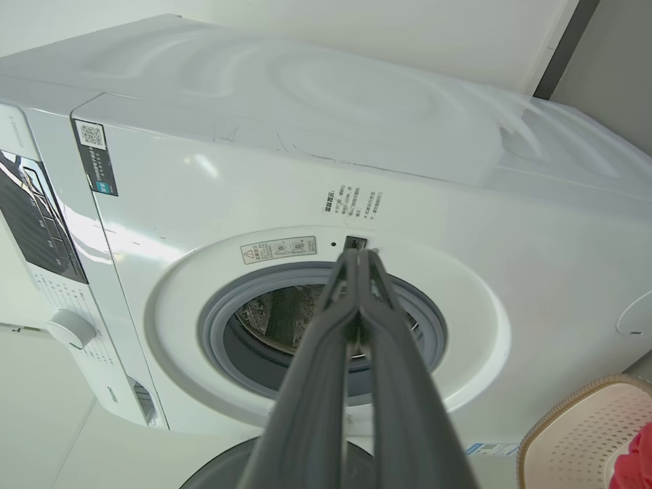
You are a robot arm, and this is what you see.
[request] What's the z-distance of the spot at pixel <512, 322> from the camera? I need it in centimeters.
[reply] 39.3
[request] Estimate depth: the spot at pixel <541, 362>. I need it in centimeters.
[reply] 44.7
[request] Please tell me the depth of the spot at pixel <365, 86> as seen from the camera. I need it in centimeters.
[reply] 48.2
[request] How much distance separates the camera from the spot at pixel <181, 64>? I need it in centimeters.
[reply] 39.0
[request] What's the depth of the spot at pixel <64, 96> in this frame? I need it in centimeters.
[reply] 28.4
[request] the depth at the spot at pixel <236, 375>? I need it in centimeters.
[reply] 53.8
